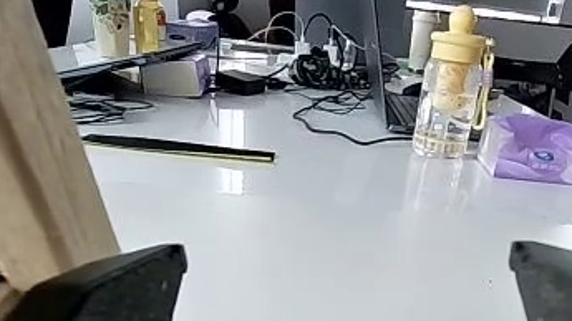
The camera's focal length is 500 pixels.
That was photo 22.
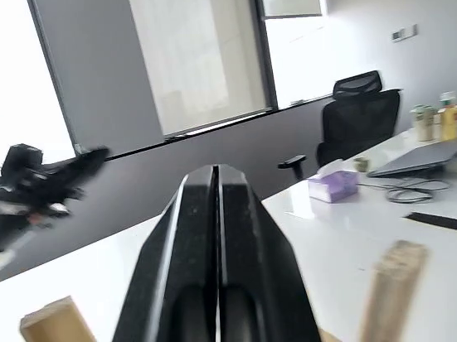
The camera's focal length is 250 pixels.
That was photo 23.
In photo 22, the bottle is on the right.
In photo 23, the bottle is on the right.
